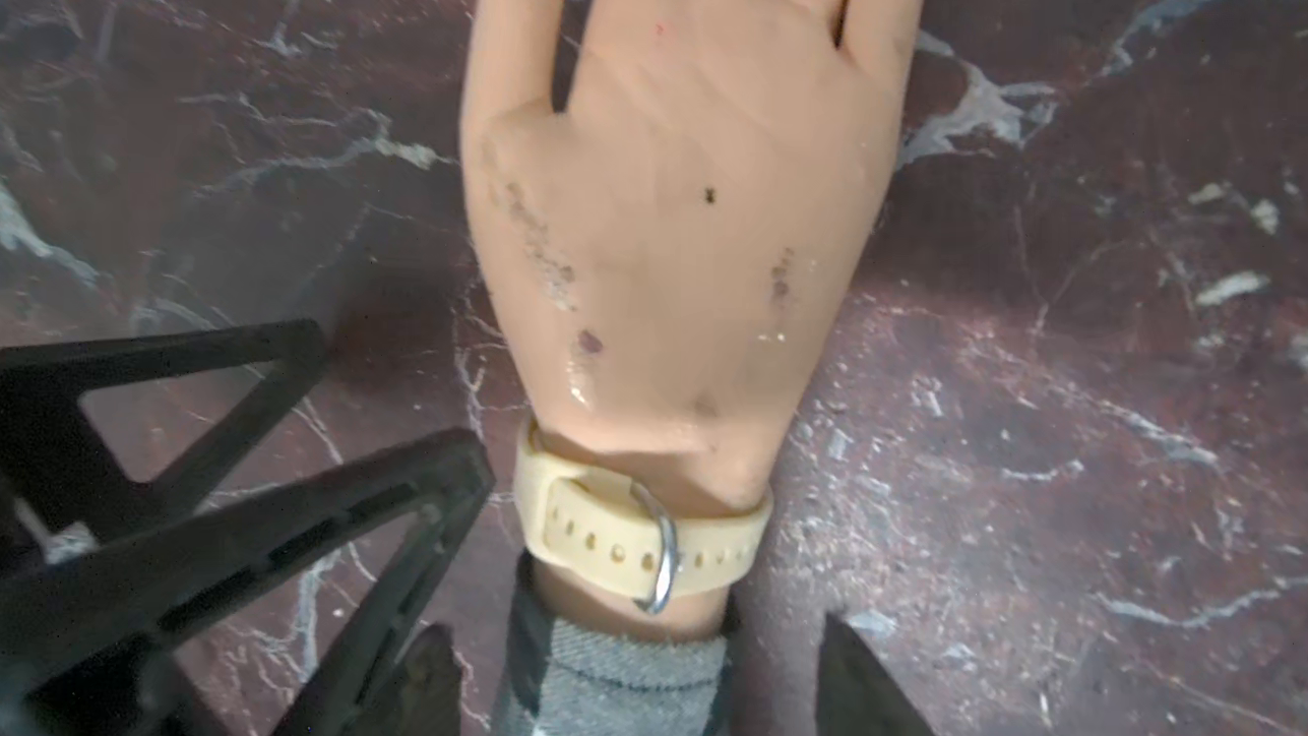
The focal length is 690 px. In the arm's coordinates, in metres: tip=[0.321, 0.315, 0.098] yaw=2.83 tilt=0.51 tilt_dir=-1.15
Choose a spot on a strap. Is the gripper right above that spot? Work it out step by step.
Strap: pixel (590, 530)
Going straight down, the gripper lands at: (719, 515)
Gap right in the image ≈ -0.024 m
Gap up in the image ≈ -0.001 m
Image right, in the arm's axes = (cos(yaw), sin(yaw)) = (cos(2.83), sin(2.83)) = (-0.952, 0.307)
Image up, in the arm's axes = (-sin(yaw), cos(yaw)) = (-0.307, -0.952)
Move = gap right × image right + gap up × image up = -0.024 × (-0.952, 0.307) + (-0.001) × (-0.307, -0.952) = (0.023, -0.006) m
New position = tip + move = (0.321, 0.315) + (0.023, -0.006) = (0.344, 0.309) m
Distance to move = √(0.023² + (-0.006)²) = 0.024 m
Lined up (within 0.02 m)? 0.024 ≥ 0.02, so no
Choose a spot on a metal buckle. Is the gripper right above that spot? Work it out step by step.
Metal buckle: pixel (672, 551)
Going straight down, the gripper lands at: (719, 515)
Gap right in the image ≈ -0.008 m
Gap up in the image ≈ -0.005 m
Image right, in the arm's axes = (cos(yaw), sin(yaw)) = (cos(2.83), sin(2.83)) = (-0.952, 0.307)
Image up, in the arm's axes = (-sin(yaw), cos(yaw)) = (-0.307, -0.952)
Move = gap right × image right + gap up × image up = -0.008 × (-0.952, 0.307) + (-0.005) × (-0.307, -0.952) = (0.009, 0.002) m
New position = tip + move = (0.321, 0.315) + (0.009, 0.002) = (0.330, 0.317) m
Distance to move = √(0.009² + 0.002²) = 0.009 m
Lined up (within 0.02 m)? 0.009 < 0.02, so yes
